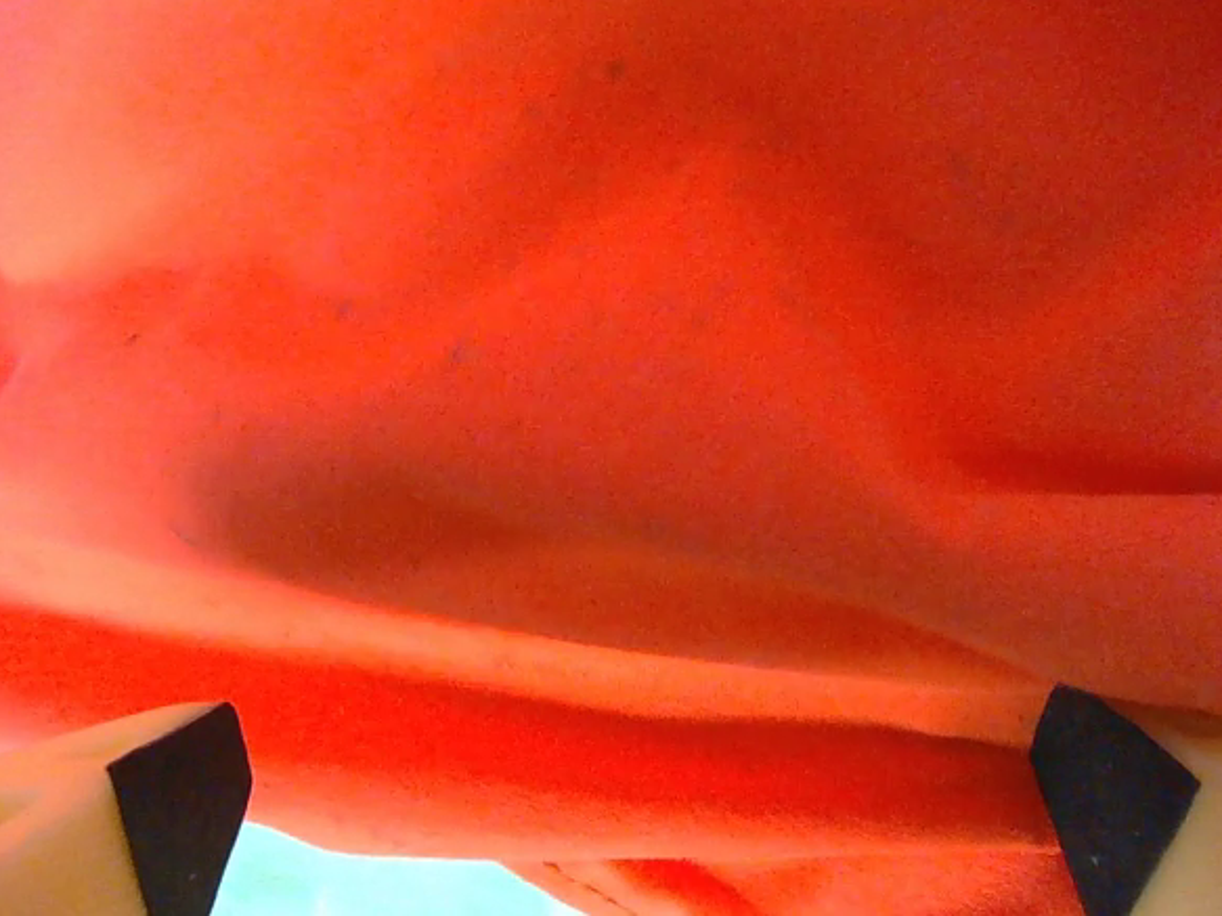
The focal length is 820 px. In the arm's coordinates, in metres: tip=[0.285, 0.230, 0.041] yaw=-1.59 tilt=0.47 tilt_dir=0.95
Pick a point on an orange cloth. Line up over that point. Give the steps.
Orange cloth: pixel (621, 369)
Where the gripper would land: (681, 685)
Gap right in the image: about -0.005 m
Gap up in the image: about 0.041 m
Image right, in the arm's axes = (cos(yaw), sin(yaw)) = (cos(-1.59), sin(-1.59)) = (-0.019, -1.000)
Image up, in the arm's axes = (-sin(yaw), cos(yaw)) = (1.000, -0.019)
Move = gap right * image right + gap up * image up = -0.005 * (-0.019, -1.000) + 0.041 * (1.000, -0.019) = (0.041, 0.004) m
Target = tip + move = (0.285, 0.230) + (0.041, 0.004) = (0.326, 0.234) m
Length of the move = sqrt(0.041^2 + 0.004^2) = 0.041 m
Lined up to begin with (within 0.02 m)? 0.041 >= 0.02, so no
